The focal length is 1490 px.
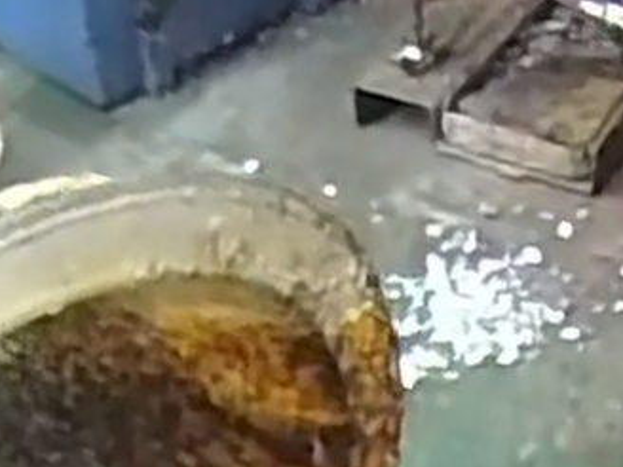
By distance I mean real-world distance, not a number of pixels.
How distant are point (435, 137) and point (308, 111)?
0.184 feet

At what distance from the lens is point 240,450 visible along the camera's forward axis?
14.55 inches

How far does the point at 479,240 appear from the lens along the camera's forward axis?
52.8cm

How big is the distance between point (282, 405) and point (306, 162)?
224 mm

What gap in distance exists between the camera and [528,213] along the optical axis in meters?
0.54

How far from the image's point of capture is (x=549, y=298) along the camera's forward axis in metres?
0.50

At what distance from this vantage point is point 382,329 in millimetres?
341

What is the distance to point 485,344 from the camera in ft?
1.59

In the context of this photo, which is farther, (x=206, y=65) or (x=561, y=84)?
(x=206, y=65)

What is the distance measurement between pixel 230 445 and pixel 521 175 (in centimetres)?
22.0

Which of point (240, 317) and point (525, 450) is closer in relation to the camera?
point (240, 317)

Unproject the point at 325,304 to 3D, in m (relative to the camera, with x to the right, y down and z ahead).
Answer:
(0.003, 0.015, 0.320)

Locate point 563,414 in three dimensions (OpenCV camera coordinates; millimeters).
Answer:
(79, 57, 459)

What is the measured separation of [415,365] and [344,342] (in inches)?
6.12

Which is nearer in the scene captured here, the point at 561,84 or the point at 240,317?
the point at 240,317

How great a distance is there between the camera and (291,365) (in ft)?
1.11

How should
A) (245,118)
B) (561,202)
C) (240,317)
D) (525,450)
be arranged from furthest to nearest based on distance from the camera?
(245,118) > (561,202) > (525,450) > (240,317)

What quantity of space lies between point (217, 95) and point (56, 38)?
6.9 cm

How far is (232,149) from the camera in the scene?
0.59m

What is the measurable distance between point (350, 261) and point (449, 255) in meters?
0.21

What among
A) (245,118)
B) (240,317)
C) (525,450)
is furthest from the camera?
(245,118)

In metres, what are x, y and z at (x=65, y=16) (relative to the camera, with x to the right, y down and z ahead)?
(-0.098, -0.086, 0.602)

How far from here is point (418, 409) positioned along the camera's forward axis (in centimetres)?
47.2
